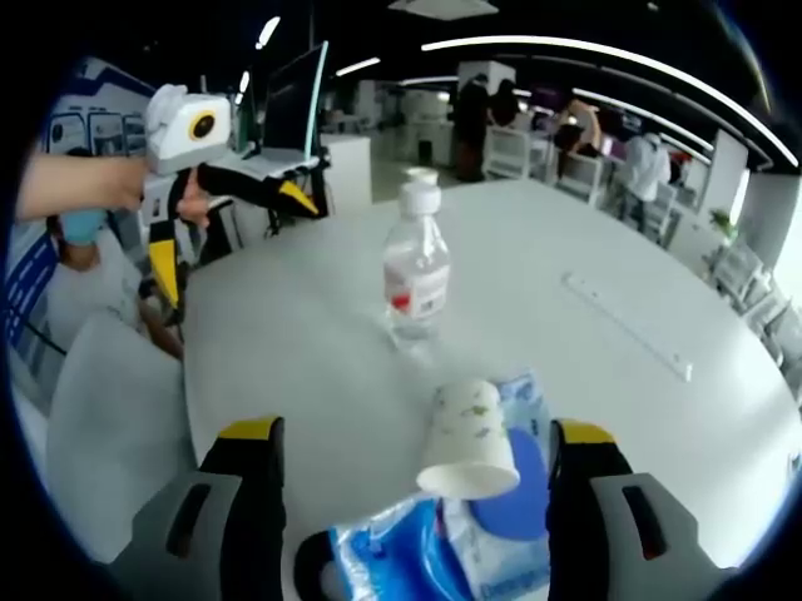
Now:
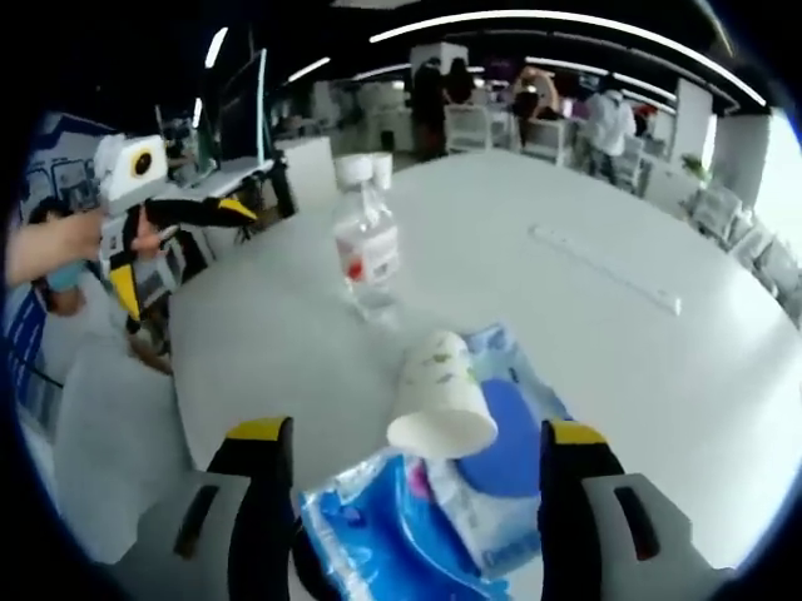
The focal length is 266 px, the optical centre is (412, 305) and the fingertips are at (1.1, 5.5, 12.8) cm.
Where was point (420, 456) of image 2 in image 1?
[440, 495]
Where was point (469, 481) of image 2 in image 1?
[479, 521]
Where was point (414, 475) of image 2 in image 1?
[435, 515]
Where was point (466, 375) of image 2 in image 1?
[500, 429]
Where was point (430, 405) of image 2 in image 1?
[469, 458]
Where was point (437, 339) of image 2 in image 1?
[475, 389]
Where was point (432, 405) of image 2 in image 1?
[471, 459]
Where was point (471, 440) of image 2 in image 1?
[493, 488]
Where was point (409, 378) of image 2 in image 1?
[446, 427]
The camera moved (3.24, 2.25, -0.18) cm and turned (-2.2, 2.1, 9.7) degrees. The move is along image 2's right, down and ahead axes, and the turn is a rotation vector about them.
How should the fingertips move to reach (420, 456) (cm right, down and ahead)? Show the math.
Match in image 1: (440, 495)
Lens distortion: too large to triangulate
Estimated depth ≈ 17.3 cm
Right of the camera ≈ 0.6 cm
Down from the camera ≈ 11.1 cm
Offset = (right, down, depth) - fingertips = (0.6, 11.1, 17.3) - (1.1, 5.5, 12.8) = (-0.5, 5.6, 4.5) cm
If I closed now, would that point be between the fingertips? no
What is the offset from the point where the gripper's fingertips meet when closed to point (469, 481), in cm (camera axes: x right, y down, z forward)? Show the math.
Match in image 1: (479, 521)
Lens distortion: too large to triangulate
Estimated depth ≈ 16.4 cm
Right of the camera ≈ 4.2 cm
Down from the camera ≈ 13.2 cm
Offset = (right, down, depth) - fingertips = (4.2, 13.2, 16.4) - (1.1, 5.5, 12.8) = (3.1, 7.7, 3.6) cm
If I closed now, would that point be between the fingertips? no
